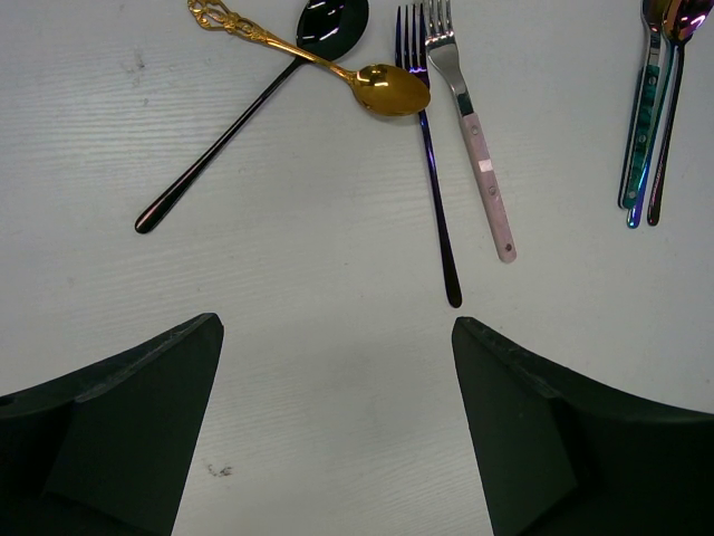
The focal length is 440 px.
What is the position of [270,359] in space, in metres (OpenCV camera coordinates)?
(-0.057, 0.058, 0.304)

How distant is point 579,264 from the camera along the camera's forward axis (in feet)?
1.173

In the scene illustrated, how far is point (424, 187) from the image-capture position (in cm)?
31.8

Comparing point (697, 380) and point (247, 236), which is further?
point (697, 380)

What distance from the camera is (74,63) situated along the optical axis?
25.7 cm

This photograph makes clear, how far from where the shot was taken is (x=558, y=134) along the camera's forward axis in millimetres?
341

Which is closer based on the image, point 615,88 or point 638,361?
point 615,88

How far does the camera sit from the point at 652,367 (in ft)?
1.271

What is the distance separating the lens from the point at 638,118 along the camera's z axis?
1.147 ft

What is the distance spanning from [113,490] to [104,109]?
0.252m

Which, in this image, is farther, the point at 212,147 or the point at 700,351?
the point at 700,351

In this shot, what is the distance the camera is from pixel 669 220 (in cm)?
37.6

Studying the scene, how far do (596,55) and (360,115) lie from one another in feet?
0.663

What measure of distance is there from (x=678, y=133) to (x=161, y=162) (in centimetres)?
41.5

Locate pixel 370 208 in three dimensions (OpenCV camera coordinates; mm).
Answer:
(13, -47, 310)

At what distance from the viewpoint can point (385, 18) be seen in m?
0.299

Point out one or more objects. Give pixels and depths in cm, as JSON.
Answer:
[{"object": "dark blue fork", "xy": [434, 168], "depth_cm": 31.7}, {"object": "pink-handled fork", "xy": [480, 146], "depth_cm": 31.9}, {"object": "black spoon", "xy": [240, 117], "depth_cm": 28.1}, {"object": "gold spoon", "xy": [325, 61], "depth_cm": 28.7}]

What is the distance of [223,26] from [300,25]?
4.9 cm
